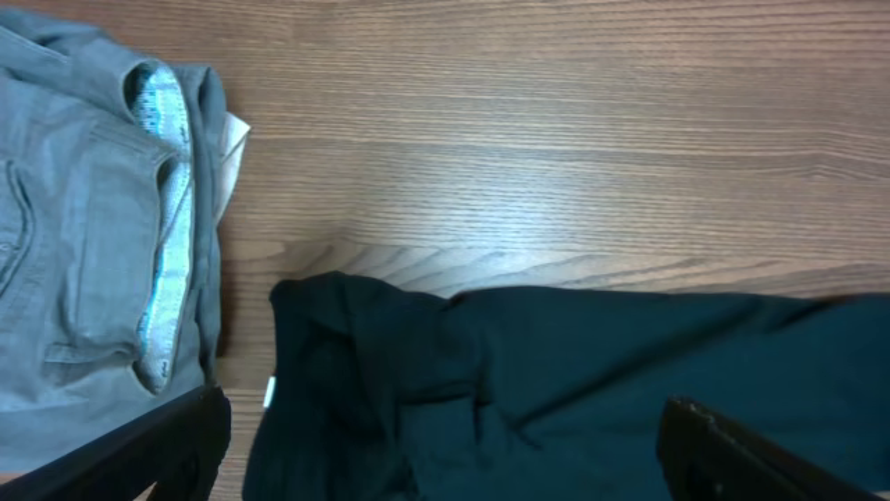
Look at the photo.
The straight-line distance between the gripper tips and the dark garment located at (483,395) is 11.6 inches.
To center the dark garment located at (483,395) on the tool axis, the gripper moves 1.2 inches right and 7.9 inches down.
